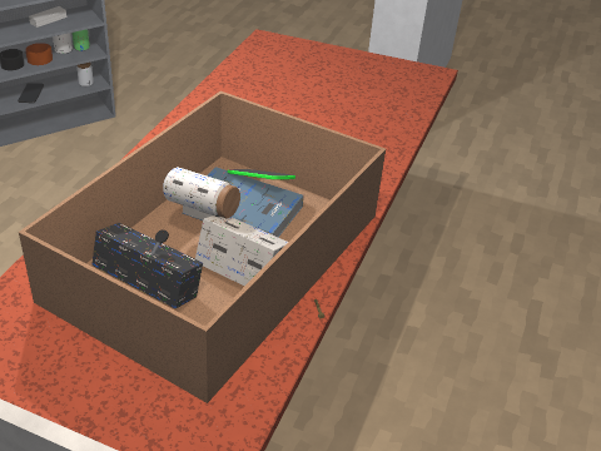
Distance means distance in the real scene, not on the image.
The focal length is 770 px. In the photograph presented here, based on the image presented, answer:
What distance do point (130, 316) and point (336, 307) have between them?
16.02 inches

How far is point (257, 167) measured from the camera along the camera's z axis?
5.736ft

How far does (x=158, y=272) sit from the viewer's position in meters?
1.366

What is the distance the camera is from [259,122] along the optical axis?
1.673m

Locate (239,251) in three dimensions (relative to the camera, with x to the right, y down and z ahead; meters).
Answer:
(-0.112, 0.047, 1.416)

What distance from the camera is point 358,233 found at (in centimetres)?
160.1

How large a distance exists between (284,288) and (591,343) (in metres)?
1.441

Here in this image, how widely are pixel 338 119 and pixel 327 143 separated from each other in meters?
0.361

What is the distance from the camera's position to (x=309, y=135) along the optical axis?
1.622 m

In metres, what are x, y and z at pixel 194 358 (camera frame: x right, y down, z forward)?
(-0.165, 0.208, 1.192)

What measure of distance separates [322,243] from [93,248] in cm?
44.6

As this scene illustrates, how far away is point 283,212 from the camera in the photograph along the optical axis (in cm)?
159.0

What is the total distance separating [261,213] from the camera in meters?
1.582

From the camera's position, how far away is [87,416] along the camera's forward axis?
1.202 meters

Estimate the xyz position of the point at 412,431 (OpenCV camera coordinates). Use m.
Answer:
(0.301, 0.559, 2.139)

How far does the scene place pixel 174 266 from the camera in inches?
53.54

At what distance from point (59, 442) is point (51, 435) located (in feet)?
0.042
